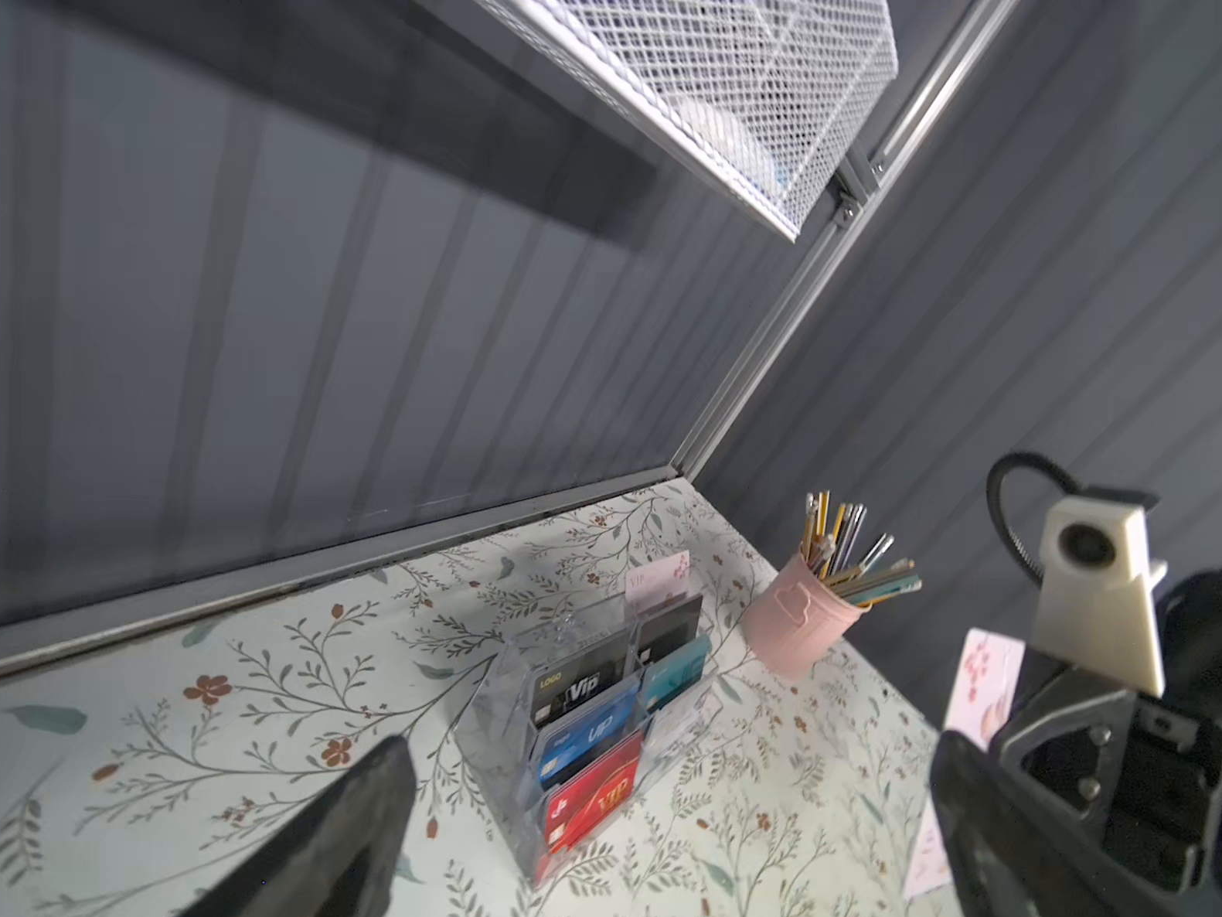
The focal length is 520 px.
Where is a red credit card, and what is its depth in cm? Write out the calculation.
Position in the image: (578, 803)
Edge pixels: (544, 833), (640, 752)
Size in the image = sqrt((640 - 544)^2 + (833 - 752)^2) = 126 px
True size ≈ 8.1 cm
Distance = focal length * true size / size in the image = 520 * 8.1 / 126 = 33.4 cm
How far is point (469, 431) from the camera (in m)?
0.456
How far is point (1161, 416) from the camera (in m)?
0.575
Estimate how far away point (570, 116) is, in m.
0.330
